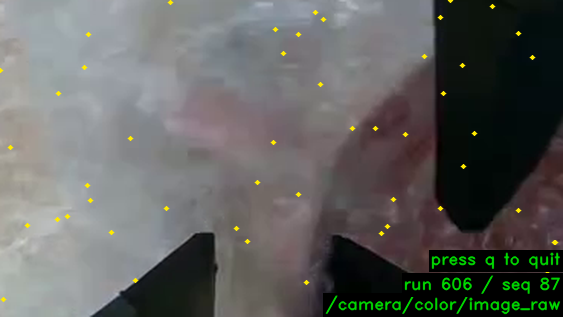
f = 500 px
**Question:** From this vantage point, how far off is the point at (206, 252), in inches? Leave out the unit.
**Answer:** 3.7

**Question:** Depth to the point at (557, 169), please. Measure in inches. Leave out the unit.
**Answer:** 4.0

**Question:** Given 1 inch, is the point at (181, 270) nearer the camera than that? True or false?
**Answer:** False.

